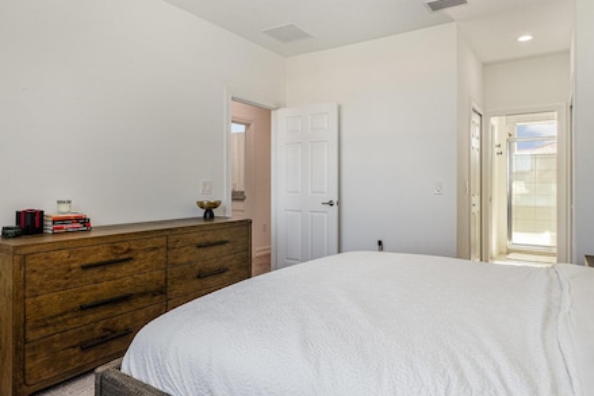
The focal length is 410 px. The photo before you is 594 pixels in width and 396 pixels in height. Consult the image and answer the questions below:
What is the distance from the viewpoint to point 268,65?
4452mm

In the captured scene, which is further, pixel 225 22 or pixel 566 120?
pixel 566 120

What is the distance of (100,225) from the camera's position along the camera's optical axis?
9.37 feet

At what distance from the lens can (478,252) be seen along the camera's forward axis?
4930mm

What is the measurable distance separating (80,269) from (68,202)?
61 centimetres

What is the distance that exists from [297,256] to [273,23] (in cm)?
240

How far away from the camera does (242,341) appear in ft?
3.67

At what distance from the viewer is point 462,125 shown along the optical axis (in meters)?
3.93

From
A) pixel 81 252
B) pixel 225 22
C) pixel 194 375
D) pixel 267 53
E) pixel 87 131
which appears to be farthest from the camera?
pixel 267 53

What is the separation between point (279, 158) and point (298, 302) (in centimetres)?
339

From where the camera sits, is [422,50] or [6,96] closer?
[6,96]

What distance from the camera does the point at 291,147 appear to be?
4.55 metres

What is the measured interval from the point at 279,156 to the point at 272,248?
1.06m

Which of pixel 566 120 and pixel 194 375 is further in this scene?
pixel 566 120

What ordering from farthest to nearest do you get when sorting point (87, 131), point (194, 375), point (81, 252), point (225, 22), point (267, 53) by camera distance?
point (267, 53)
point (225, 22)
point (87, 131)
point (81, 252)
point (194, 375)

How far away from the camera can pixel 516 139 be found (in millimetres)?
6991

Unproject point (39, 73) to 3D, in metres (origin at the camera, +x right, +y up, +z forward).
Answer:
(-1.60, 0.78, 2.52)

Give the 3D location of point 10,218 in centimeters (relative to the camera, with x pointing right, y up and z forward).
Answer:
(-167, -11, 239)

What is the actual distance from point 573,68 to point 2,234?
4.33 meters

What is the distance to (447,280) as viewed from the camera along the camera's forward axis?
66.6 inches

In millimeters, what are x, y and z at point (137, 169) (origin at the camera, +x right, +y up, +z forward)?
(-1213, 221, 3102)

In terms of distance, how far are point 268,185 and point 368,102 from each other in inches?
89.2

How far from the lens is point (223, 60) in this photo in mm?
3852
